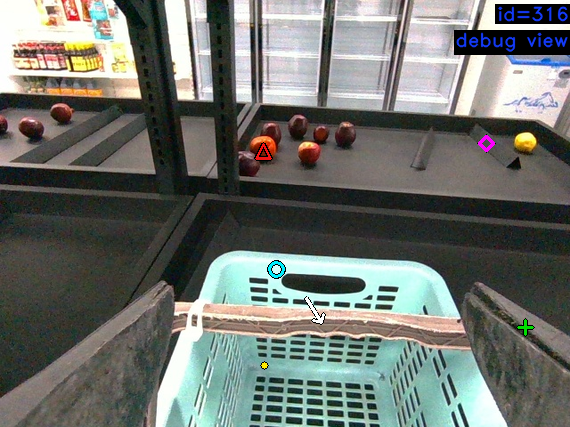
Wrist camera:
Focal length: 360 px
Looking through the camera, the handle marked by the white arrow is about 21.9 centimetres away.
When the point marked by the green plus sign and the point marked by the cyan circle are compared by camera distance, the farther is the point marked by the cyan circle.
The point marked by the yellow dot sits 53.2 centimetres from the camera.
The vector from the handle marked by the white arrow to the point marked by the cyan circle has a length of 24.1 centimetres.
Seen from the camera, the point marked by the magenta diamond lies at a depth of 134.6 centimetres.
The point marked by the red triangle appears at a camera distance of 119.9 centimetres.
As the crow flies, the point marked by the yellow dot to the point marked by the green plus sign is 50.3 centimetres.
